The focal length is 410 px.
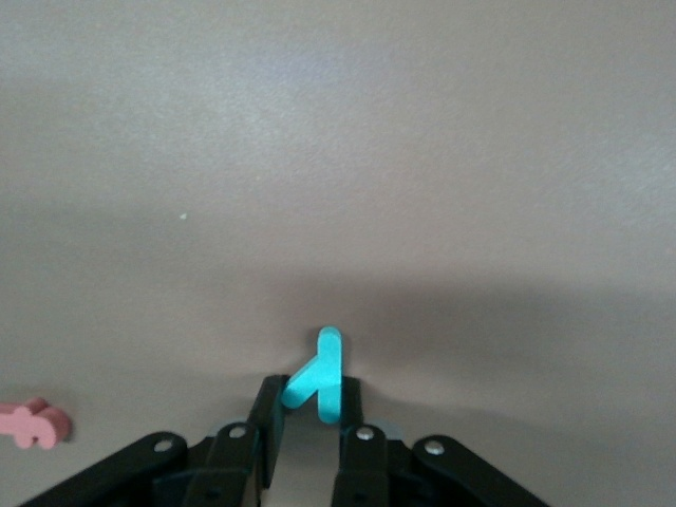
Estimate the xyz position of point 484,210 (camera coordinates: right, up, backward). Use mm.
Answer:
(52, 16, -148)

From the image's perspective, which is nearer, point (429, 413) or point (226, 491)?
point (226, 491)

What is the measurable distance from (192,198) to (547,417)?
0.159 meters

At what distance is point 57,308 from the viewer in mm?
163

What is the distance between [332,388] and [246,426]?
3.8 centimetres

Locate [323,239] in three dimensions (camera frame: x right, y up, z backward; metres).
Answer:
(-0.006, 0.006, -0.153)

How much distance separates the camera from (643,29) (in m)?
0.138

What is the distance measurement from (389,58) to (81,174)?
0.407 feet

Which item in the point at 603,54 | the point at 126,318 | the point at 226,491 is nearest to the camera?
the point at 226,491

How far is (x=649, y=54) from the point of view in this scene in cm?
13.8

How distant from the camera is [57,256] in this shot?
0.527ft

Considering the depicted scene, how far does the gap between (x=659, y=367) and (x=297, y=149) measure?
0.156 m

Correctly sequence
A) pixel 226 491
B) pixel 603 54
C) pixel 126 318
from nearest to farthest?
1. pixel 226 491
2. pixel 603 54
3. pixel 126 318

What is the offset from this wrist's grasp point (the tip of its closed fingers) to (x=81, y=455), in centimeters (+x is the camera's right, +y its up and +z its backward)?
(-9.8, -2.5, -0.6)

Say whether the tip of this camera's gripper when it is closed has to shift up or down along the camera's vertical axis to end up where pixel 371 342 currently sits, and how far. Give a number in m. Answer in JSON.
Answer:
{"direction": "up", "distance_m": 0.026}

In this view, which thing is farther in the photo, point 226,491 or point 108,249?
point 108,249

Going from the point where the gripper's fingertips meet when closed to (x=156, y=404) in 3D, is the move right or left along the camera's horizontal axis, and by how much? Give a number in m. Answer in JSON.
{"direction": "left", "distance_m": 0.064}

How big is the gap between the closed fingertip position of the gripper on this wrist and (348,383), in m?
0.022

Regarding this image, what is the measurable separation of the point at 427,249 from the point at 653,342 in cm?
9.0

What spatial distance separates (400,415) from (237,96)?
136 millimetres

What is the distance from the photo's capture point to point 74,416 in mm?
168

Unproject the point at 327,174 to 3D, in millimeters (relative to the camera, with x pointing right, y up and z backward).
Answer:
(-5, 30, -150)

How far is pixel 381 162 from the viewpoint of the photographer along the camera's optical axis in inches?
5.85

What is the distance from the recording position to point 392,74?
14.5cm

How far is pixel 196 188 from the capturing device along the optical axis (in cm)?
15.4

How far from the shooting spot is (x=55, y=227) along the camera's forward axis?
0.523 feet

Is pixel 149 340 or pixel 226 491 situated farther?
pixel 149 340
